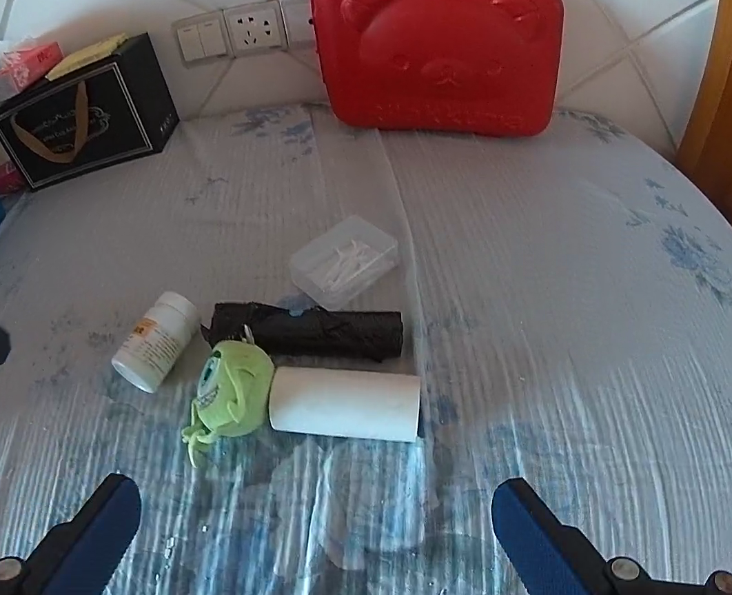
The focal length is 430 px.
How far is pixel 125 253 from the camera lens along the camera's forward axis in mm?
432

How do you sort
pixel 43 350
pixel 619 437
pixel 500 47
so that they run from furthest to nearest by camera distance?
pixel 500 47, pixel 43 350, pixel 619 437

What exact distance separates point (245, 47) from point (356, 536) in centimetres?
65.0

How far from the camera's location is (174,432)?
0.295 metres

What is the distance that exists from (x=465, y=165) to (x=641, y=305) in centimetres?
25.9

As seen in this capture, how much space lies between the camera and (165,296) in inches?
13.02

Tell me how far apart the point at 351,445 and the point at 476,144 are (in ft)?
1.372

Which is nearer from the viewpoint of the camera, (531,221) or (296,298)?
(296,298)

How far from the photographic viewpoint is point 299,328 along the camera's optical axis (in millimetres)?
317

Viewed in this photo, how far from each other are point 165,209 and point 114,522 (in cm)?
46.8

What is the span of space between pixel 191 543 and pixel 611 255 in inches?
18.44

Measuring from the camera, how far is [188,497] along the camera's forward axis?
0.262 meters

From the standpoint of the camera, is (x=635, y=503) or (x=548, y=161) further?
(x=548, y=161)

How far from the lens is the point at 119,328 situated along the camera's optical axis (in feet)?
1.193

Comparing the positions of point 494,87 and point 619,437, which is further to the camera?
point 494,87

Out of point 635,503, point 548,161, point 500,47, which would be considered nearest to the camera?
point 635,503

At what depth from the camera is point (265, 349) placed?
322 mm

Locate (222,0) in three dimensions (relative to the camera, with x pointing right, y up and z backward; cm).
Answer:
(-19.0, 45.4, -49.2)

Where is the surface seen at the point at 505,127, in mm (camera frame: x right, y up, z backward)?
(185, 224, -501)

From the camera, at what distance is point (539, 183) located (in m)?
0.471

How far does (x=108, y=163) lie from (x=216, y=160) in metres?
0.206

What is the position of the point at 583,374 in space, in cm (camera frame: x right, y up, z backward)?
(18.2, -5.7, -31.5)

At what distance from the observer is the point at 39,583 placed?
0.156 feet
